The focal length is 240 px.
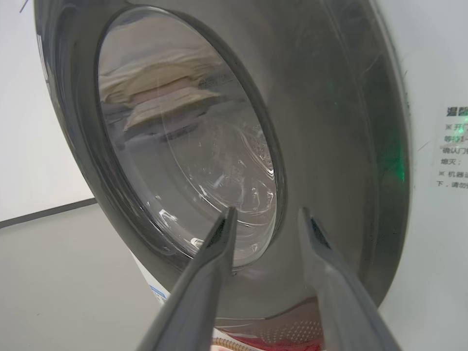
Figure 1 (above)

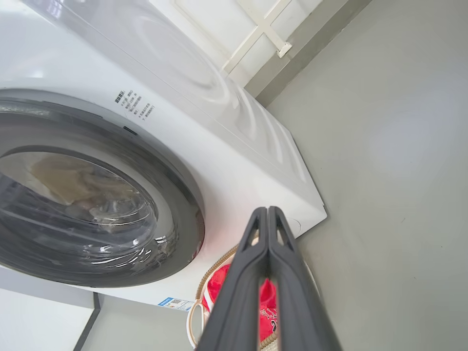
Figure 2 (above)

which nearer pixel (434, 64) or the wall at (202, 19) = pixel (434, 64)
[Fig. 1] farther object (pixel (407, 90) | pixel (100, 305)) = pixel (100, 305)
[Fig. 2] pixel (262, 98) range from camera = 125.1 centimetres
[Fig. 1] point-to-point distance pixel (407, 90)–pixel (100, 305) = 99.2 centimetres
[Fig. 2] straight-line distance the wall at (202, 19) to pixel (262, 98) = 50.2 centimetres
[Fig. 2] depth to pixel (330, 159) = 71.4 centimetres
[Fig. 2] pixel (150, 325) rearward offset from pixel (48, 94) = 69.3 centimetres
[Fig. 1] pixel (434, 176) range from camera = 14.5 centimetres
